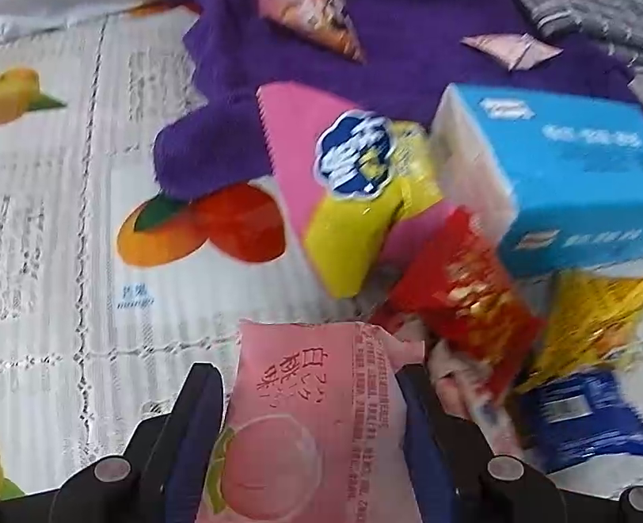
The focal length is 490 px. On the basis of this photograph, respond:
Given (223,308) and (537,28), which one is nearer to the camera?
(223,308)

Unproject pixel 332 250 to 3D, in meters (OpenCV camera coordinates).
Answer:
(0.004, -0.004, 0.191)

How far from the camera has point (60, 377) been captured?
178mm

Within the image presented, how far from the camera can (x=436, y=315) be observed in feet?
0.586

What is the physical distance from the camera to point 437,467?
7.8 centimetres

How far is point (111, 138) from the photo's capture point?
10.06 inches

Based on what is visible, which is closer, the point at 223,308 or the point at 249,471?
the point at 249,471

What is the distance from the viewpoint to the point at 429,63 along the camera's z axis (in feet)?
1.107

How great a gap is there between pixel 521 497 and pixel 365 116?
15.9cm

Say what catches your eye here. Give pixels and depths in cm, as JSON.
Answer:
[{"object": "flat pink peach-print snack packet", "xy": [316, 432], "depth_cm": 10.2}, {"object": "table", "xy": [15, 210], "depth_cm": 21.8}]

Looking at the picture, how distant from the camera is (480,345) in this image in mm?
181

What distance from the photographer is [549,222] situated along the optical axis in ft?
0.678

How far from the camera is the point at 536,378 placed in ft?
0.624

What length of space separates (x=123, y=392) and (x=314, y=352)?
4.11 inches

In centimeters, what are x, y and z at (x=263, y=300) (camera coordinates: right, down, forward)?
(-2.6, 1.7, 21.5)

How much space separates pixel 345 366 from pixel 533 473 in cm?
5.4

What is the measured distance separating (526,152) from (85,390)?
0.221m
